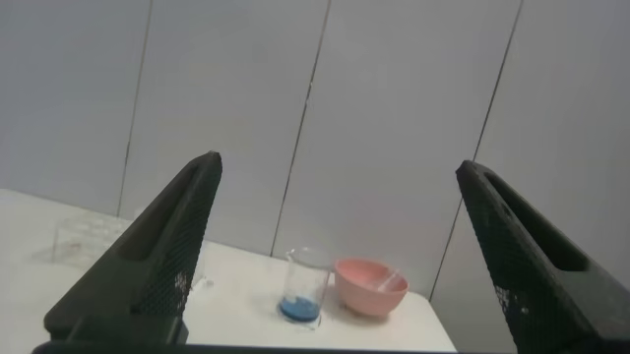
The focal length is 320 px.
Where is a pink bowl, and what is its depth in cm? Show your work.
Pixel: (369, 289)
Edge pixels: (336, 281), (403, 295)
Span in pixels = sqrt((403 - 336)^2 + (295 - 281)^2) = 68 px
Real span ≈ 12.4 cm
Distance = focal length * real span / span in pixels = 320 * 12.4 / 68 = 58.4 cm
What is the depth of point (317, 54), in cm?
71.3
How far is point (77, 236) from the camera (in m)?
0.663
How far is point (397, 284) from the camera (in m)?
0.654
